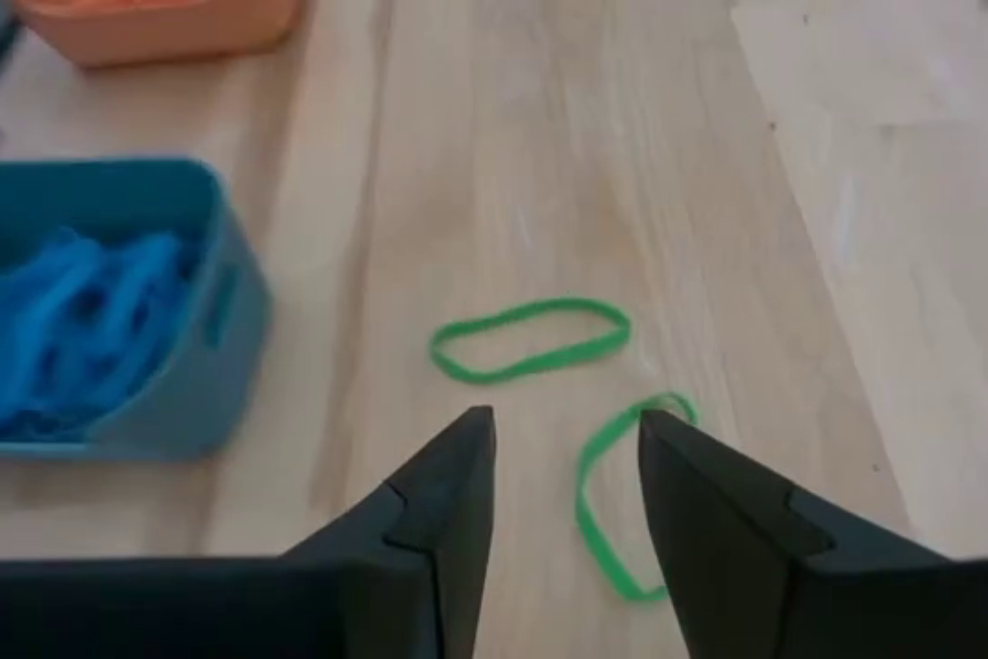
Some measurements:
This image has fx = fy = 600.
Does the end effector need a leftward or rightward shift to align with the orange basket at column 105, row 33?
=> left
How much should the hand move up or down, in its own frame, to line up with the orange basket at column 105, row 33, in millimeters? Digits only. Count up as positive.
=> 95
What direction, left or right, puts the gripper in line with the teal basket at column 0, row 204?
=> left
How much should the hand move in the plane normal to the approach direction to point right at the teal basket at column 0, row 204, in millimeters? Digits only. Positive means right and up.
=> [-206, 23]
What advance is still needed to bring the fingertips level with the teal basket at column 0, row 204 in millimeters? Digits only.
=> 131
